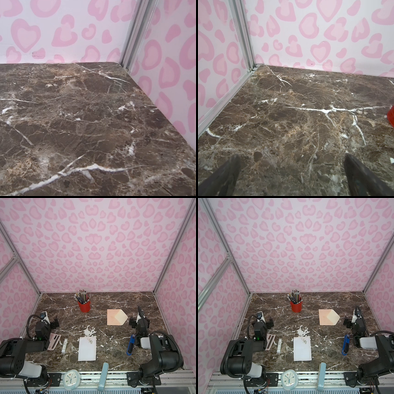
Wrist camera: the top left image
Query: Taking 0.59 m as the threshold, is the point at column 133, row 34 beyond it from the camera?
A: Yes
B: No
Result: B
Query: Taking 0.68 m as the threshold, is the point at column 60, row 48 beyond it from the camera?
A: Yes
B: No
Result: B
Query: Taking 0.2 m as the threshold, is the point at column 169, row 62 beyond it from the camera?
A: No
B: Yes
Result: B
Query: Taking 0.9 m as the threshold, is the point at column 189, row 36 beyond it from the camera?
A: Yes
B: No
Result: B
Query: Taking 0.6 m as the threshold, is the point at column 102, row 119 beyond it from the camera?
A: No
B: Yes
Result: A
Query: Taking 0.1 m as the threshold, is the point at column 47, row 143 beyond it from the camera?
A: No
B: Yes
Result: B
